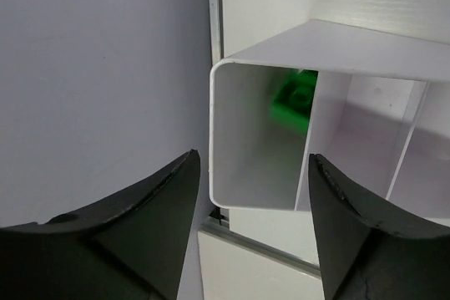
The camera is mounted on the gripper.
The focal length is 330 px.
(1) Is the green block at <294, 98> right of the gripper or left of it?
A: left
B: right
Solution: B
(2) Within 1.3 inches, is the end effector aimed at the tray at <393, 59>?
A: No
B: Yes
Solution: A
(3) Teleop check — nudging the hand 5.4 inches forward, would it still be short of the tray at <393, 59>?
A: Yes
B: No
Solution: B
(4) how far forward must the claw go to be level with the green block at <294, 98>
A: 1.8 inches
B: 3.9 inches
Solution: B
